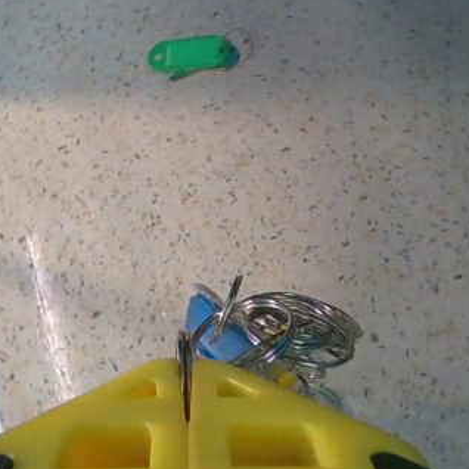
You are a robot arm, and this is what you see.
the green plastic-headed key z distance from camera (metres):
0.336
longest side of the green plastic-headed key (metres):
0.052
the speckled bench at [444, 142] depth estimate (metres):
0.290
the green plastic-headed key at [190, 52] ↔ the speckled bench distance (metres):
0.146
